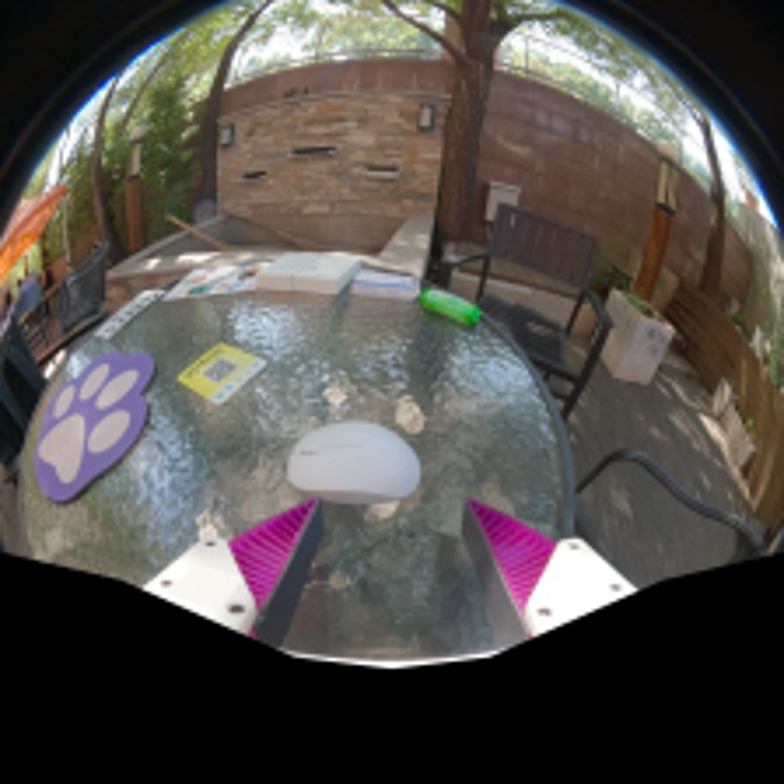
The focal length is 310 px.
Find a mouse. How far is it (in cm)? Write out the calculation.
Position in the image: (355, 460)
Edges: (288, 462), (418, 462)
Size in pixels = 418 − 288 = 130 px
Actual size ≈ 9.3 cm
Distance from the camera = focal length × actual size / size in pixels = 310 × 9.3 / 130 = 22.2 cm
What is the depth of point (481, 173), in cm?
242.0
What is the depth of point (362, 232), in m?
2.89
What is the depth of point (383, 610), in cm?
15.7
